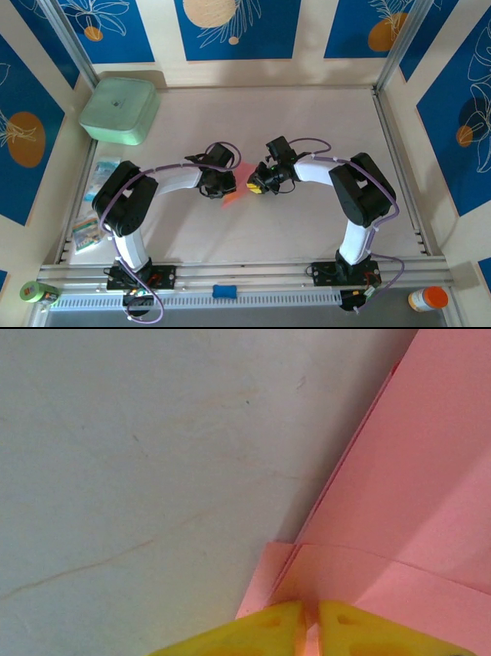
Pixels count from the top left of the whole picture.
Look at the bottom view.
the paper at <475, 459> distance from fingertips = 0.06 m
